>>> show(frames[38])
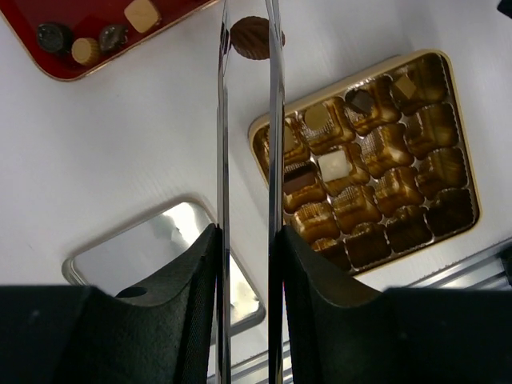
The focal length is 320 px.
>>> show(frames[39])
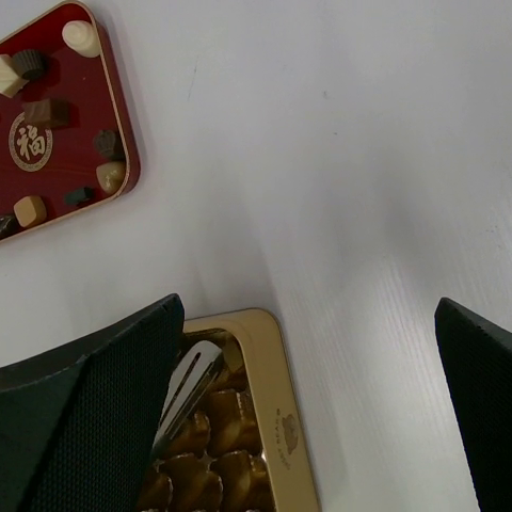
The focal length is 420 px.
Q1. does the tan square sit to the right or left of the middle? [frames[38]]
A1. left

